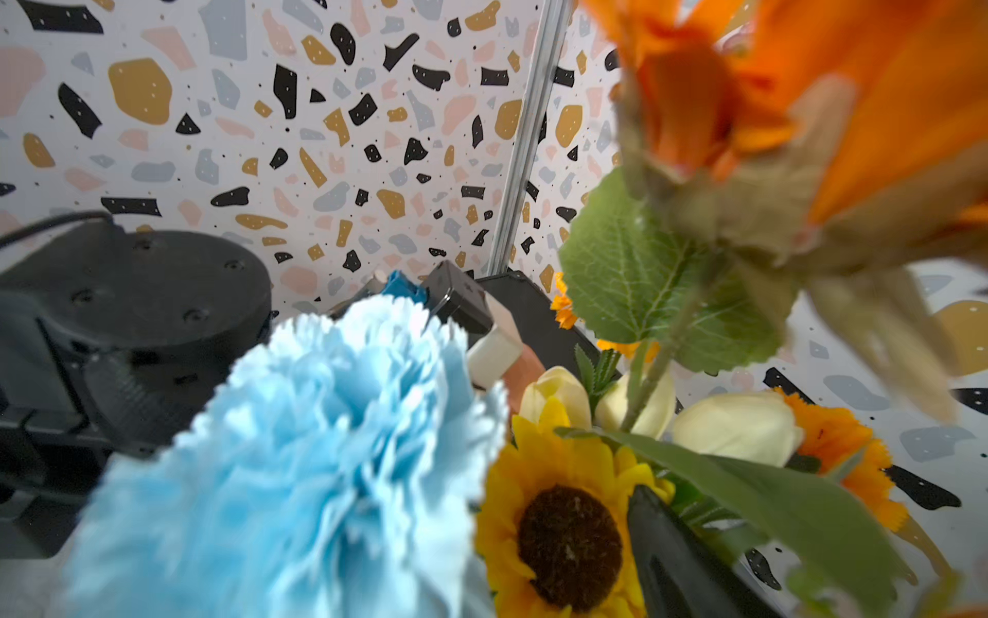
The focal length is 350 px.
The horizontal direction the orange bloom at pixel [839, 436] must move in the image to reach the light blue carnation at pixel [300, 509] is left.
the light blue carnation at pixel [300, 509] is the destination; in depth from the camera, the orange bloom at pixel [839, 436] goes closer
